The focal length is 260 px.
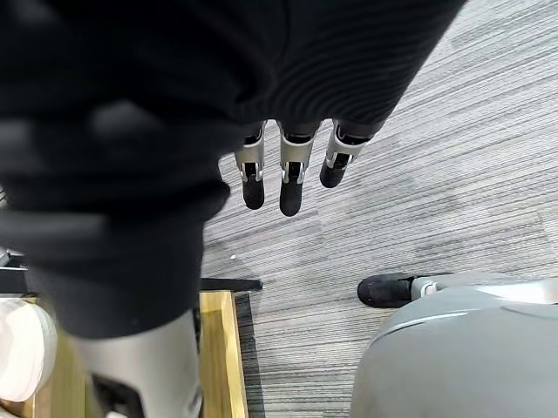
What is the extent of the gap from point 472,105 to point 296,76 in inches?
25.08

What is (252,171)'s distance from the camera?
141 mm

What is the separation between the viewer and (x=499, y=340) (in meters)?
0.091

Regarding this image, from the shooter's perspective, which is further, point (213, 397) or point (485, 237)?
point (213, 397)

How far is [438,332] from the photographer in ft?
0.349

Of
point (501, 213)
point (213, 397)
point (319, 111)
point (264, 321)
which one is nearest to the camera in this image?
point (319, 111)

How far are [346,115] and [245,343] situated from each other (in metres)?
0.671

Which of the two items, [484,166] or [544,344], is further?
[484,166]

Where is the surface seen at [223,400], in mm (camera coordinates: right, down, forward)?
(-95, 366, 532)

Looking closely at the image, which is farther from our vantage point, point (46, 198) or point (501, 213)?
point (501, 213)

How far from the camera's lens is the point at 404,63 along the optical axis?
6.0 cm

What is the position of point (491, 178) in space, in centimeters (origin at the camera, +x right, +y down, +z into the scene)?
(40.9, -7.5, 48.4)

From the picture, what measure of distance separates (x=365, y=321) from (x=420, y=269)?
0.493 feet

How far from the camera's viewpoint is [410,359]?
0.332 ft

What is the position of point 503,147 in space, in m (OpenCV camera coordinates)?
(0.433, -0.134, 0.484)

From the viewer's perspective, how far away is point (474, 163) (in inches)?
19.70

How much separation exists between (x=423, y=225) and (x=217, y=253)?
51.3 cm

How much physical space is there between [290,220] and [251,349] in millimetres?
329

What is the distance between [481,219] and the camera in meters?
0.479

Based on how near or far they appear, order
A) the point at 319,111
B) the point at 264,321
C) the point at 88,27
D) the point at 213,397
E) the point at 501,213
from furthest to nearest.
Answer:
the point at 264,321 > the point at 213,397 > the point at 501,213 > the point at 319,111 > the point at 88,27

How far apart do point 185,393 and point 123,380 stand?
1.8cm

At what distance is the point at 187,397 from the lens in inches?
2.77

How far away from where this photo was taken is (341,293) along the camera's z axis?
568 millimetres
